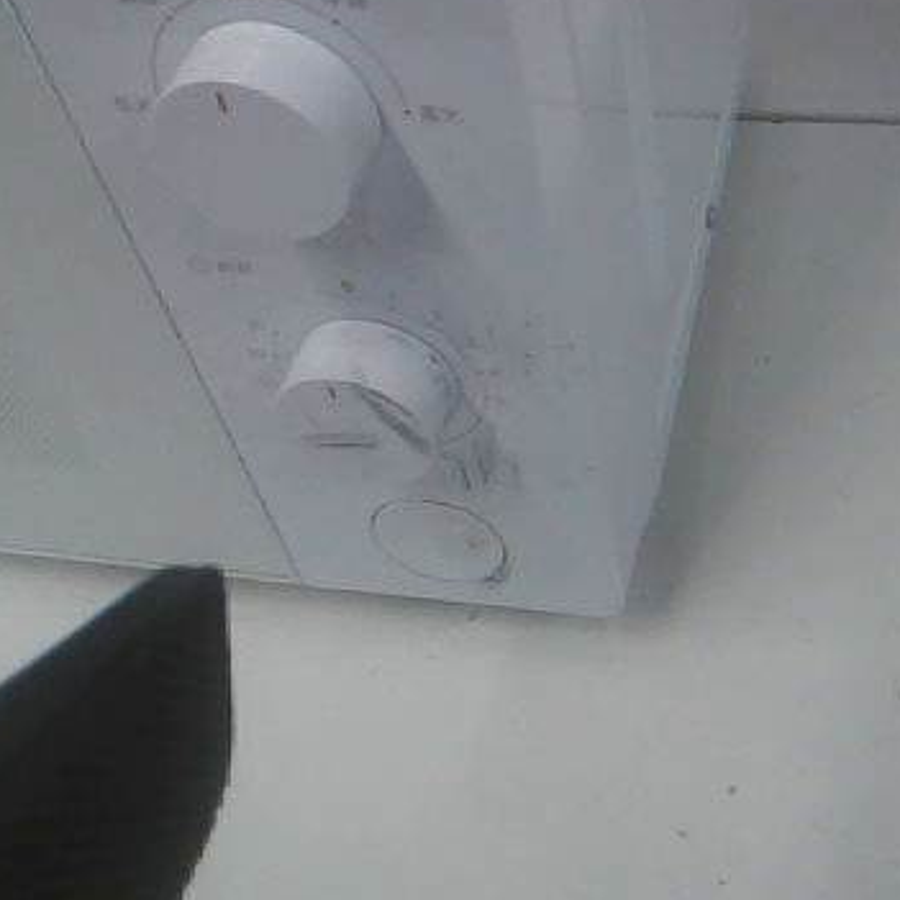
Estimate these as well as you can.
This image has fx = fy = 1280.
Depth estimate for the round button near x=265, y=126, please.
The depth is 21.8 cm.
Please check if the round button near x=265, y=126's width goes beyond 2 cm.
yes
